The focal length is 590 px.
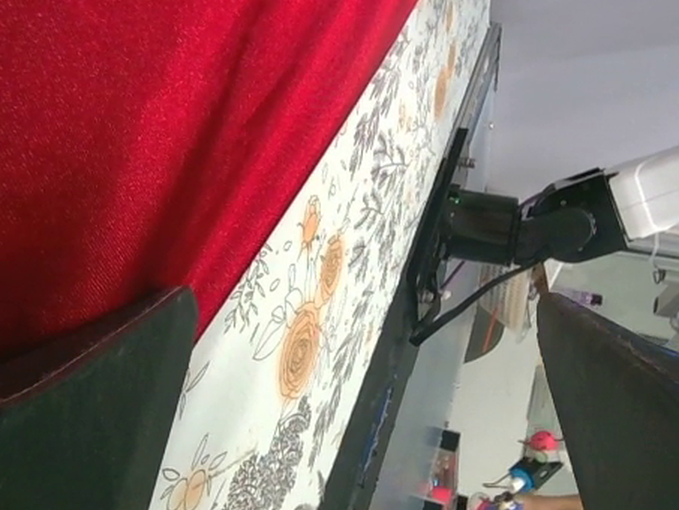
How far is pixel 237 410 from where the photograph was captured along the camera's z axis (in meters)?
0.20

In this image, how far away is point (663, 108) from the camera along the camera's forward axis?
676mm

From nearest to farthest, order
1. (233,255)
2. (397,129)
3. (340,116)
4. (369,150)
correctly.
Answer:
(233,255) < (340,116) < (369,150) < (397,129)

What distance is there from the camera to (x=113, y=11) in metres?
0.12

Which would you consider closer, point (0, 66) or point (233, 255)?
point (0, 66)

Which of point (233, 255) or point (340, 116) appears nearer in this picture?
point (233, 255)

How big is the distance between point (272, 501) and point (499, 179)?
0.69 metres

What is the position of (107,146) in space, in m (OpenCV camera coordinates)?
(-0.048, -0.022, 0.122)

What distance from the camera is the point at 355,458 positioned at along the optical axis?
375 millimetres

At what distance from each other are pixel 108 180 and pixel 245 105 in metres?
0.06

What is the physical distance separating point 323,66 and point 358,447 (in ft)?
0.83

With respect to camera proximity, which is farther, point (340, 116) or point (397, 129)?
point (397, 129)

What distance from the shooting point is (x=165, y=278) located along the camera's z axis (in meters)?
0.15

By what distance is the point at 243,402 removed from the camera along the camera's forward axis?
0.21 metres

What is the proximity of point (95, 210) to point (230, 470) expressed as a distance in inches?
4.65

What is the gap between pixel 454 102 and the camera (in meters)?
0.50

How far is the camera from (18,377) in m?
0.09

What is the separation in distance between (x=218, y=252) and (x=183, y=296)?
0.03 metres

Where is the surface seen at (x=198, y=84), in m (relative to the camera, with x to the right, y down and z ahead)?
(-0.035, -0.043, 0.147)

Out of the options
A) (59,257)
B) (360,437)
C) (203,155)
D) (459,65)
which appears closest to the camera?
(59,257)

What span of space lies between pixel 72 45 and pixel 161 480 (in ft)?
0.38

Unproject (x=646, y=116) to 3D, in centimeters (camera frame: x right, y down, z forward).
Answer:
(37.6, -16.9, 69.0)

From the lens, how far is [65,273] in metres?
0.12
